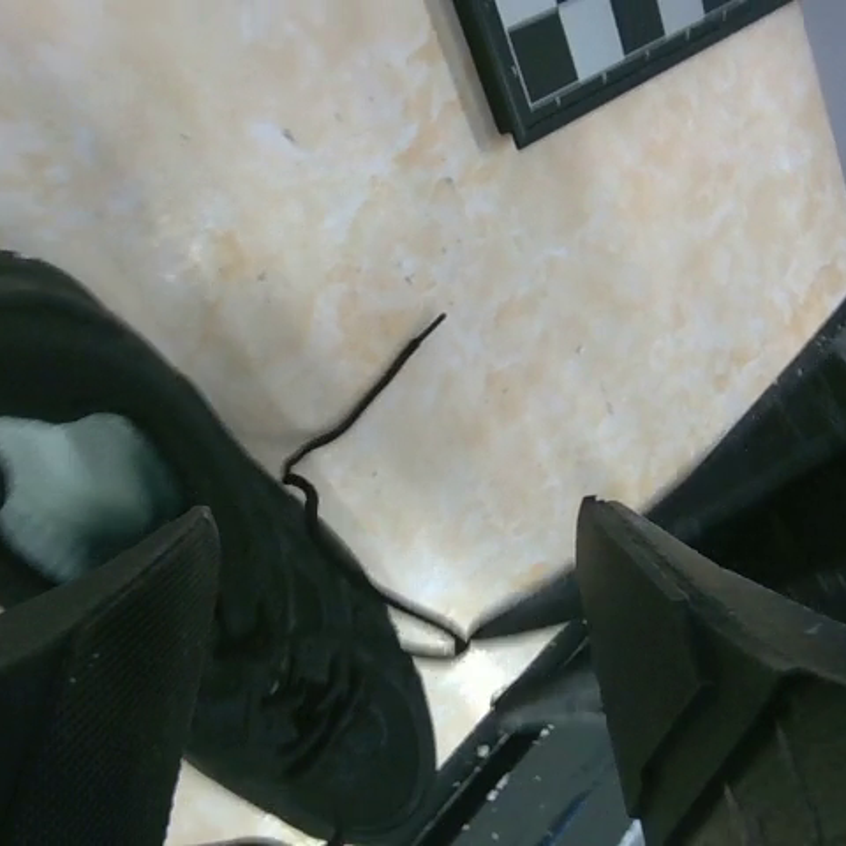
1. right shift needed to reach the shoe at (7, 404)?
nope
2. Where does the checkerboard at (563, 51) sit laterally compared with the fingertips? [cm] A rough figure will do.
right: 8
